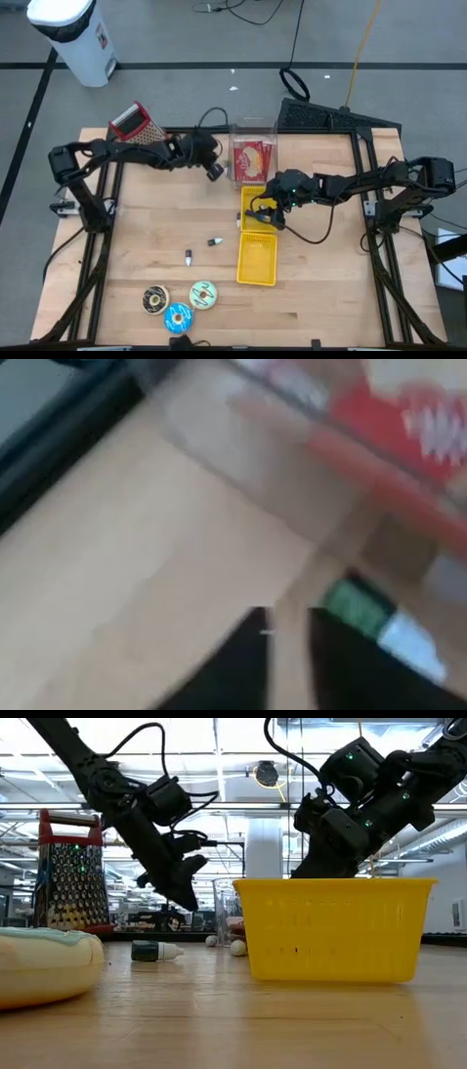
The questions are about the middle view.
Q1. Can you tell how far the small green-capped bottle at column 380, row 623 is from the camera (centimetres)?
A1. about 16.8 centimetres

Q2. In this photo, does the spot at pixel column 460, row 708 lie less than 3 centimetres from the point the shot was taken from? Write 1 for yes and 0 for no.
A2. 0

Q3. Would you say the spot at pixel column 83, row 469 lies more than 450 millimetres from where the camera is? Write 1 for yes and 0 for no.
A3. 0

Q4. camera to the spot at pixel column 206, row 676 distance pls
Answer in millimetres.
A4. about 70 millimetres

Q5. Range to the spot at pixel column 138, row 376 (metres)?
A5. about 0.214 metres

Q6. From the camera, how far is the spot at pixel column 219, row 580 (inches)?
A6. about 7.1 inches

